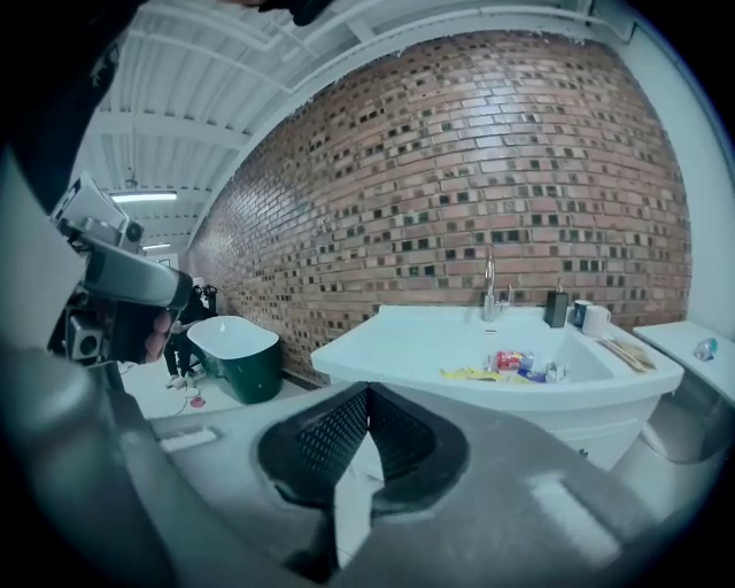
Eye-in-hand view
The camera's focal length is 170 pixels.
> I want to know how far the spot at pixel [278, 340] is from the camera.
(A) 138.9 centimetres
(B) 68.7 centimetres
A
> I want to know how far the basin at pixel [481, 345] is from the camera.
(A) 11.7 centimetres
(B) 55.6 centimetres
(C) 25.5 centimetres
B
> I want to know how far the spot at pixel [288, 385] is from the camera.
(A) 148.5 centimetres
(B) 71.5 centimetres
A
